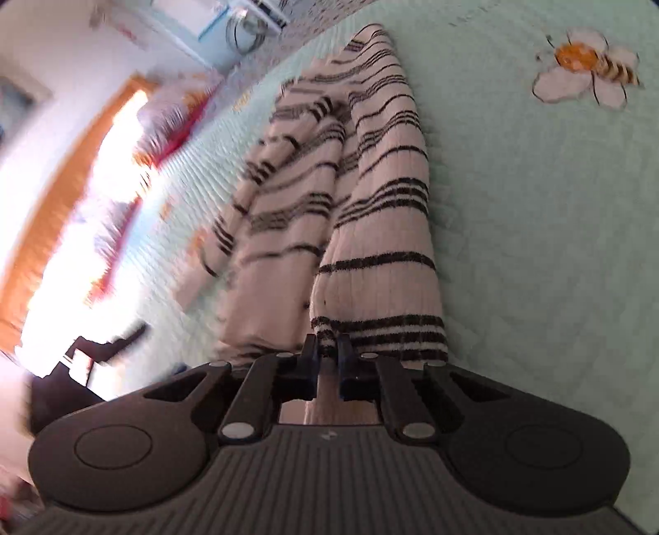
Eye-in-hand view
How much is the distance from the spot at (275, 14) to the striped sweater at (371, 230)? Answer: About 249.8 cm.
Please tell me the depth of the spot at (548, 99) as seen from the camera. Answer: Approximately 16.6 cm.
Depth to the spot at (362, 229), please. Answer: Approximately 18.3 cm.
